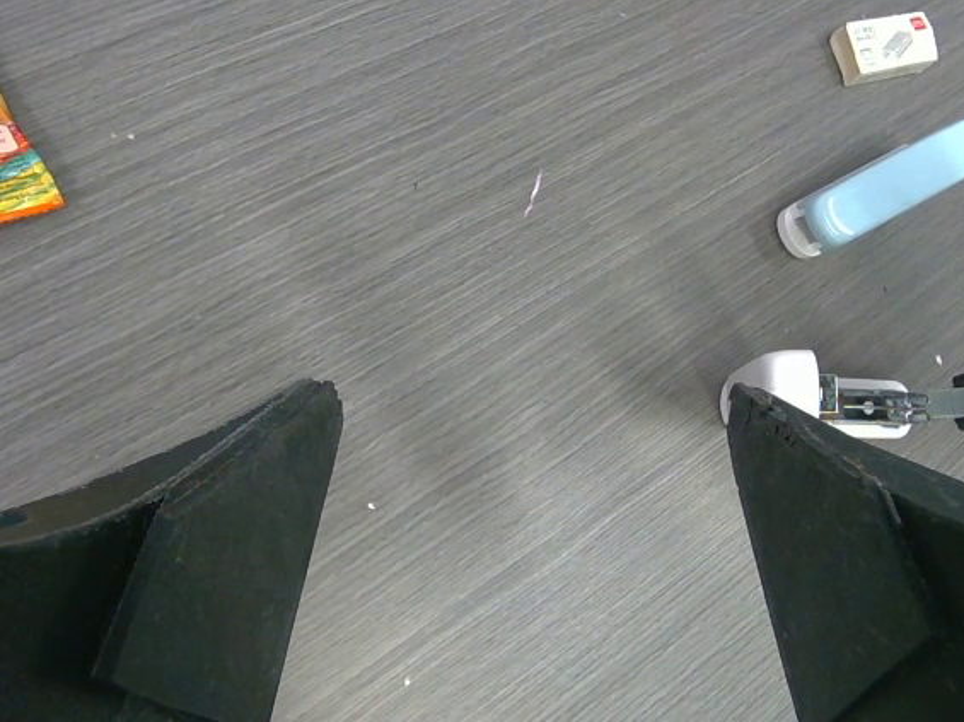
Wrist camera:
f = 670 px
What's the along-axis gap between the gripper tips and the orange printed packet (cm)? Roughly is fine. Approx. 12 centimeters.
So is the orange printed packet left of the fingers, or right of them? Left.
